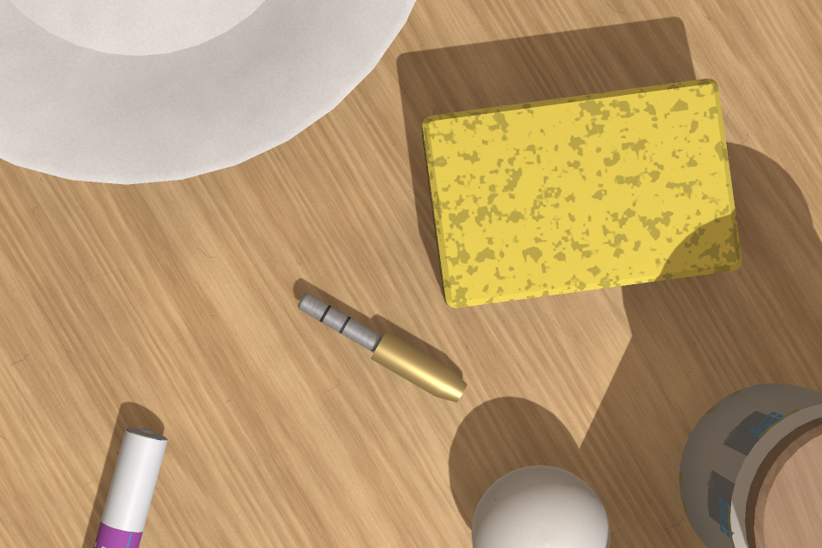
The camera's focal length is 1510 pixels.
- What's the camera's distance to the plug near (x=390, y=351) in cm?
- 49.9 cm
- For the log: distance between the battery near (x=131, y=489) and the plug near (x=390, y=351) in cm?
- 9.6 cm
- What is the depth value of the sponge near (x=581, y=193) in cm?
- 47.9 cm
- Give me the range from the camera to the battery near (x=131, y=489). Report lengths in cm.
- 49.5 cm
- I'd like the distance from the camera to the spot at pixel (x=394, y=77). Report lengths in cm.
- 51.1 cm
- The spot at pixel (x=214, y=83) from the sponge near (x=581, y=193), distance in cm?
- 12.7 cm
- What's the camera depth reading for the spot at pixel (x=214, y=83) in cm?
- 50.1 cm
